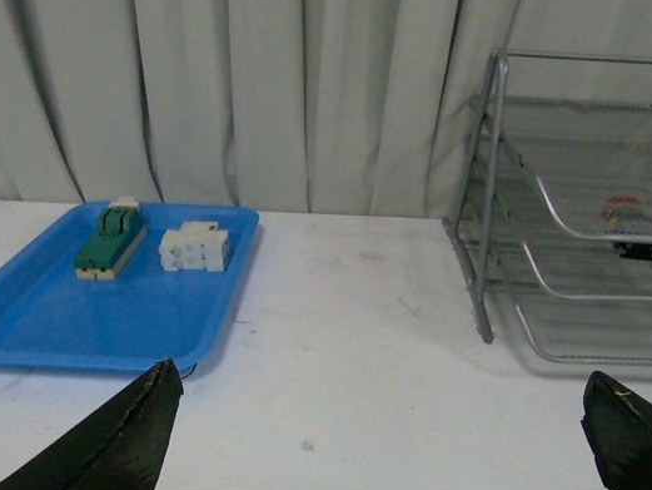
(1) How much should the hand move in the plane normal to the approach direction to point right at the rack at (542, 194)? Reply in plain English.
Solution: It's 6.3 in right and 3.2 in down.
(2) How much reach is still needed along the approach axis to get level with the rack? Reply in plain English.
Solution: Estimated 11.5 in.
